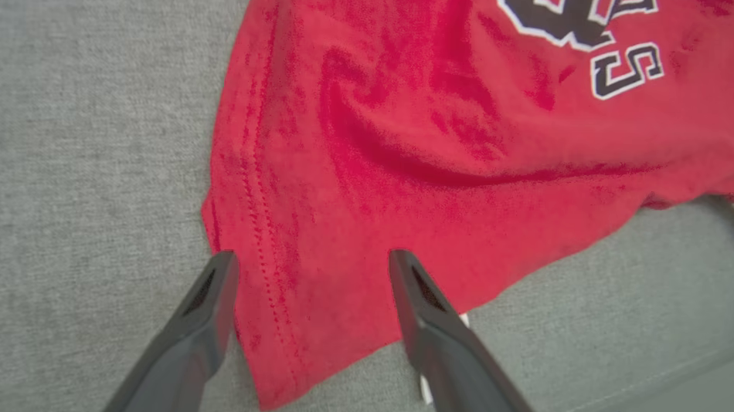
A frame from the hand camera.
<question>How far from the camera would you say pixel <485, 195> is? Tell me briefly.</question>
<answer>From the viewpoint of this photo, pixel <485, 195> is 164 mm away.</answer>
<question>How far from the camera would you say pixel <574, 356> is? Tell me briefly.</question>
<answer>From the viewpoint of this photo, pixel <574, 356> is 187 mm away.</answer>
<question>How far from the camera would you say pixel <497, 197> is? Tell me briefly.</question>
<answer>From the viewpoint of this photo, pixel <497, 197> is 166 mm away.</answer>
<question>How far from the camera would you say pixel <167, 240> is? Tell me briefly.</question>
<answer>From the viewpoint of this photo, pixel <167, 240> is 116 mm away.</answer>
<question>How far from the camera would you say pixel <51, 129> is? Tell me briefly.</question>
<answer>From the viewpoint of this photo, pixel <51, 129> is 110 mm away.</answer>
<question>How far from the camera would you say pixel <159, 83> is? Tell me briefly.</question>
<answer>From the viewpoint of this photo, pixel <159, 83> is 126 mm away.</answer>
